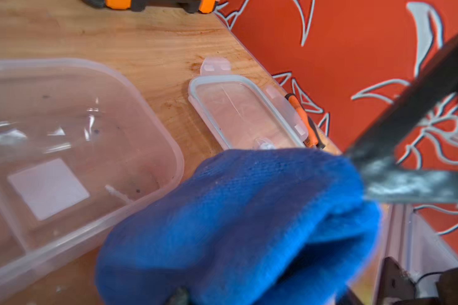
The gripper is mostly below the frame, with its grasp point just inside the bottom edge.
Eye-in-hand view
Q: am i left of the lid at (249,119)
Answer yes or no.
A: No.
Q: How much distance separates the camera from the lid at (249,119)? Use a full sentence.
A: Looking through the camera, the lid at (249,119) is about 35 centimeters away.
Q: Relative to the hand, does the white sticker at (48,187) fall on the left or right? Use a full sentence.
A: To grasp the white sticker at (48,187), the jaws have to slide left.
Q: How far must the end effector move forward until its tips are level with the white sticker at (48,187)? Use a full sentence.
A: The fingertips would draw even with the white sticker at (48,187) after a forward move of 9 centimeters.
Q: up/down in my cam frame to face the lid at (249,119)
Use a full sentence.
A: Per the wrist feed, pointing the jaws at the lid at (249,119) needs a move up.
